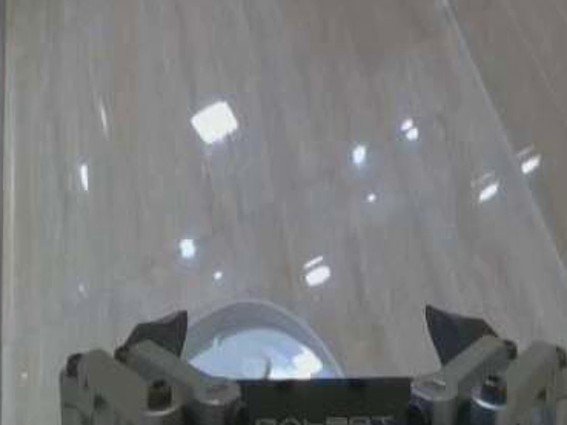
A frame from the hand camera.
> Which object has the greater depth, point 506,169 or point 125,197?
That would be point 125,197.
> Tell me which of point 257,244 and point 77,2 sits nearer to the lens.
Point 257,244 is in front.
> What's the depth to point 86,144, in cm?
Approximately 118.1 cm.
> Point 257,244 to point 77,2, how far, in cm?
Around 81.4 cm.
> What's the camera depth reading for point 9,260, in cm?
Somewhere near 115.6 cm.
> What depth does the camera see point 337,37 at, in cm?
About 103.5 cm from the camera.
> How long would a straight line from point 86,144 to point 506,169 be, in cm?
roughly 91.5 cm
